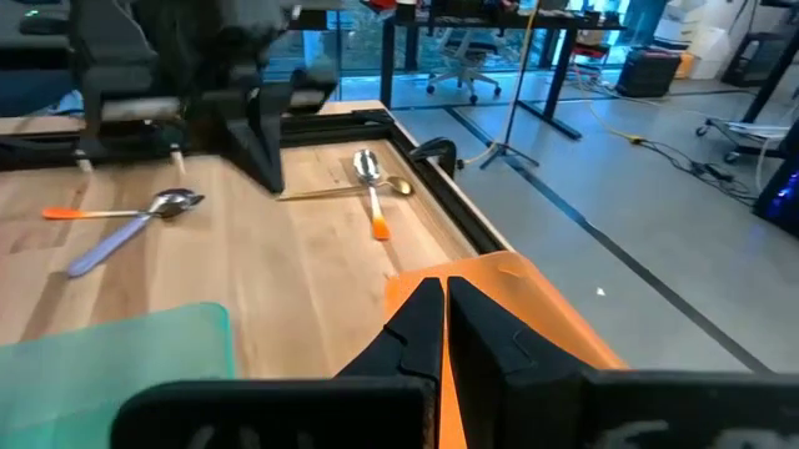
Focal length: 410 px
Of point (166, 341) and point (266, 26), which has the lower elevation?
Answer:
Point (166, 341).
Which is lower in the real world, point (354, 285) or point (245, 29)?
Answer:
Point (354, 285).
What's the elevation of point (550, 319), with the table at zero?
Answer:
4.8 centimeters.
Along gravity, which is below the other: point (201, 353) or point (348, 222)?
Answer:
Point (348, 222).
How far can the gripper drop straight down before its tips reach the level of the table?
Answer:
20.7 centimeters.
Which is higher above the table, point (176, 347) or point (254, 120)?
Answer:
Point (254, 120).
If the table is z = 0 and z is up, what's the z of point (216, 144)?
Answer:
14.2 centimeters.
